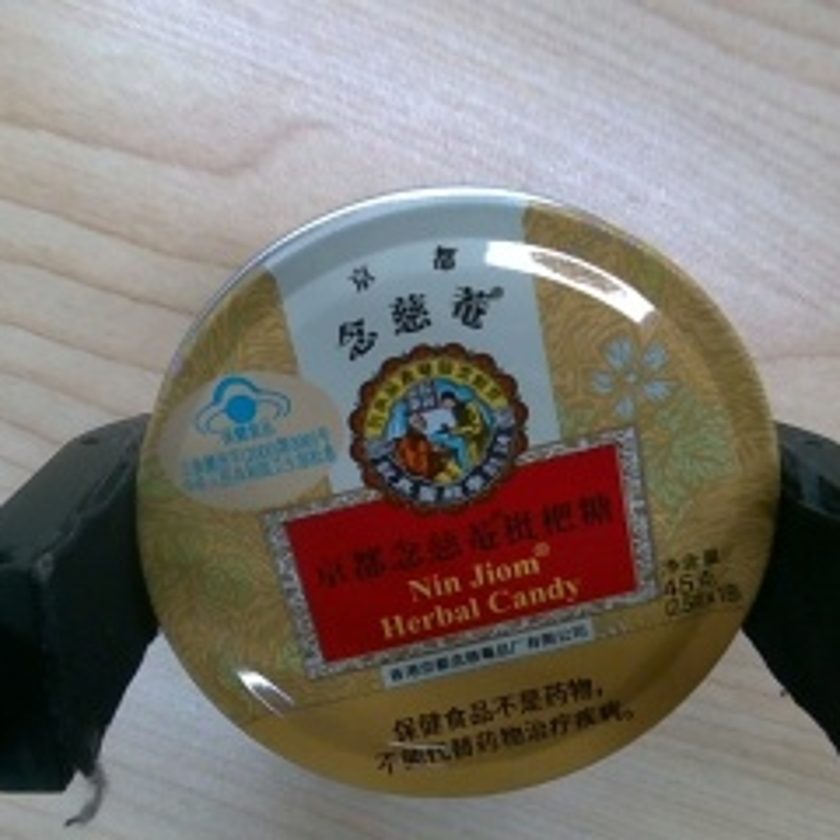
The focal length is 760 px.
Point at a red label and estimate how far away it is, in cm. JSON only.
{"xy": [414, 575], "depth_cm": 7.2}
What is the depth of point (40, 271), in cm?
12.4
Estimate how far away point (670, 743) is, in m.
0.14
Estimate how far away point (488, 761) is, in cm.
7.7
